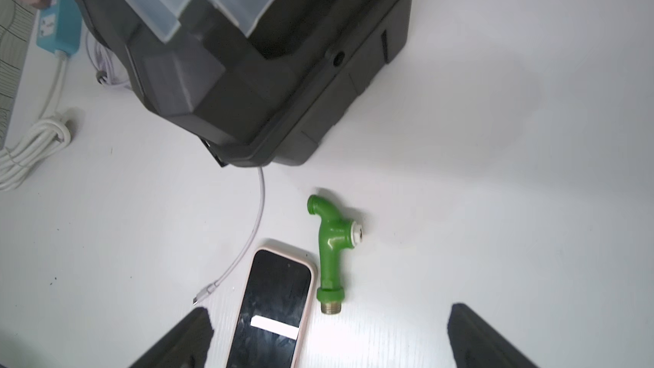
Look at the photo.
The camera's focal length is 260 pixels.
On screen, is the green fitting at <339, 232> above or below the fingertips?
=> above
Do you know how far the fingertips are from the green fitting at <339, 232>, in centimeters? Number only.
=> 15.3
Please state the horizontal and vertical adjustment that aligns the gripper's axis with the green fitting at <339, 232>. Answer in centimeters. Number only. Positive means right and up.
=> (1.0, -6.9)
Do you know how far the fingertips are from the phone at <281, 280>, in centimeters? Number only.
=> 19.2
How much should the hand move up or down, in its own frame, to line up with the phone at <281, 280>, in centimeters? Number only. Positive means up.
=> -12.7
